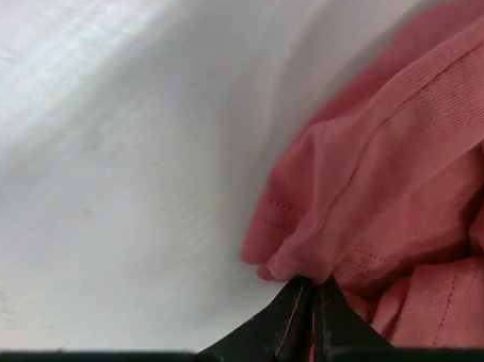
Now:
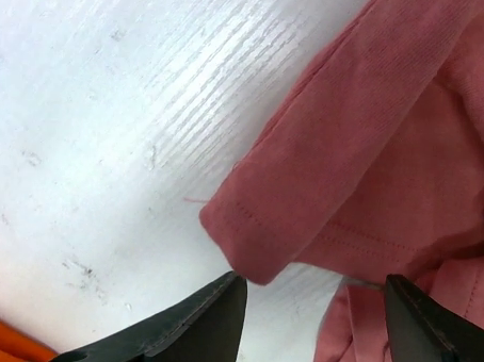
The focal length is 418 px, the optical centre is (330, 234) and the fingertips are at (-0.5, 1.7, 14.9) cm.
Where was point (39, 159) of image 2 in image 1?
out of view
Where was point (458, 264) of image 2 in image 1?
[433, 269]
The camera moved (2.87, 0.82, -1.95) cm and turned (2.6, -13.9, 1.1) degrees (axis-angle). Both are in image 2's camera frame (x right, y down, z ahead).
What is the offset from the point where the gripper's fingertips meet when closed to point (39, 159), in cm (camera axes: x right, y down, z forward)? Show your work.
Same point in image 1: out of view, so can't triangulate
Depth by eye ≈ 14.6 cm
Right of the camera ≈ -10.3 cm
Down from the camera ≈ -2.7 cm
Offset = (right, down, depth) - fingertips = (-10.3, -2.7, 14.6) - (-0.5, 1.7, 14.9) = (-9.8, -4.4, -0.3) cm
Between the fingers? no
